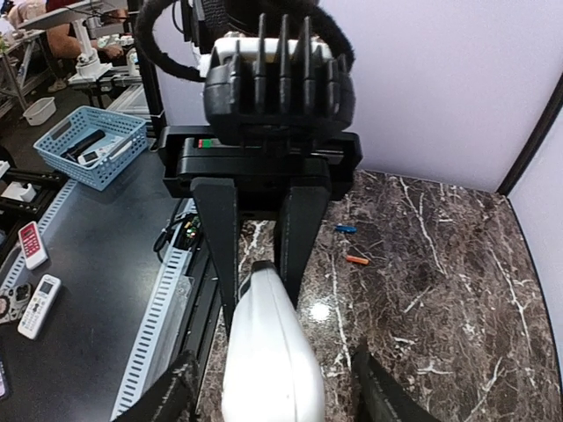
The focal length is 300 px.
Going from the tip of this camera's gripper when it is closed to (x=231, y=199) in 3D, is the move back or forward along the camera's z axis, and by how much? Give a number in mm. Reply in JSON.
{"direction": "forward", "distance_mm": 35}

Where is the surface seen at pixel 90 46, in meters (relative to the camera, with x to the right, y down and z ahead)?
(-0.741, -0.671, 0.937)

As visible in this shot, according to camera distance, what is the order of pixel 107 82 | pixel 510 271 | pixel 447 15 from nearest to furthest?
pixel 447 15
pixel 510 271
pixel 107 82

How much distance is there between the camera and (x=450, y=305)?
0.487m

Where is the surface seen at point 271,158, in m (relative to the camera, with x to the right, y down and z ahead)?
(-0.001, -0.024, 0.136)

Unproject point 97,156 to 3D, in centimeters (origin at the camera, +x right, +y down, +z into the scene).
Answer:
(-45.0, -14.0, 67.2)

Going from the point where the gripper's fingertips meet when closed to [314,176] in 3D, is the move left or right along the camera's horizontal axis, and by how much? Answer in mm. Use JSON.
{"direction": "right", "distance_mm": 18}

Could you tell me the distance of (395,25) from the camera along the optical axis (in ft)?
1.611

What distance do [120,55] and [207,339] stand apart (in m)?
1.135

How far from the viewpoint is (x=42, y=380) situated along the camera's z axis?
0.358 metres

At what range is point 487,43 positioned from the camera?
463 millimetres

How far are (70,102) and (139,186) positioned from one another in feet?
8.793

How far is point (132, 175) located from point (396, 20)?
68.8cm

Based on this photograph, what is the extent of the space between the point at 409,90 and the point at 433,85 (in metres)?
0.059

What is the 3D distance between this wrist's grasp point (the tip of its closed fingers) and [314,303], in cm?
42.0

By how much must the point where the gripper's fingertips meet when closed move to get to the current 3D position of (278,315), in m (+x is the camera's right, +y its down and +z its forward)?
(0.001, -0.022, -0.011)

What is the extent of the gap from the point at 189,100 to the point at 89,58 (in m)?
0.688

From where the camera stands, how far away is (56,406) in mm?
335

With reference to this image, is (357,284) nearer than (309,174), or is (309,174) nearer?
(309,174)

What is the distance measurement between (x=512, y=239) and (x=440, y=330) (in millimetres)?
357

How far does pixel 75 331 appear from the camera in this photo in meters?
0.426

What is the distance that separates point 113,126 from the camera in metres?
0.759

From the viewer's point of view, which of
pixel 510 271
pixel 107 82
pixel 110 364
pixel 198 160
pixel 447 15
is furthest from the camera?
pixel 107 82

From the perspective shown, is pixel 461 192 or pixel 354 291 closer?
pixel 354 291

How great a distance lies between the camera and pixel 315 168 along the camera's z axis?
0.449 feet

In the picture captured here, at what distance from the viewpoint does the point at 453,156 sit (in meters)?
0.699

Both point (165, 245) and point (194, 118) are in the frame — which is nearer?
point (165, 245)
